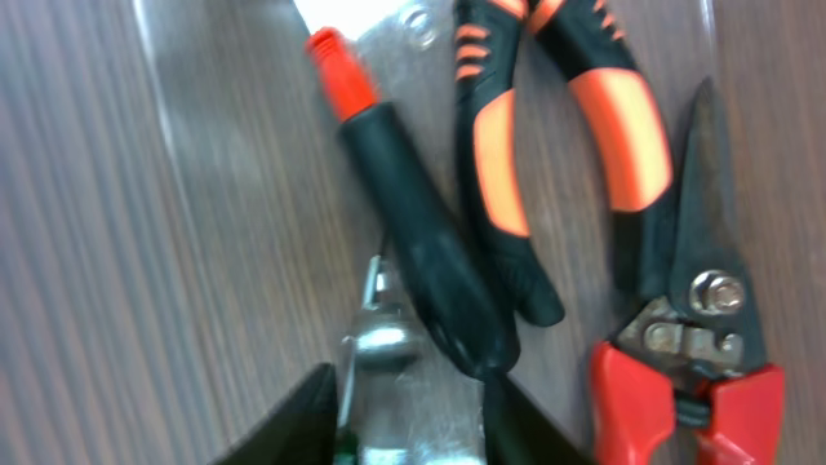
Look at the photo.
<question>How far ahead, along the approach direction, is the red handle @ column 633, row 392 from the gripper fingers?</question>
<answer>1.4 cm.</answer>
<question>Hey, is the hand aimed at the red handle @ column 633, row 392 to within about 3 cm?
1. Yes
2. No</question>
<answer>2. No</answer>
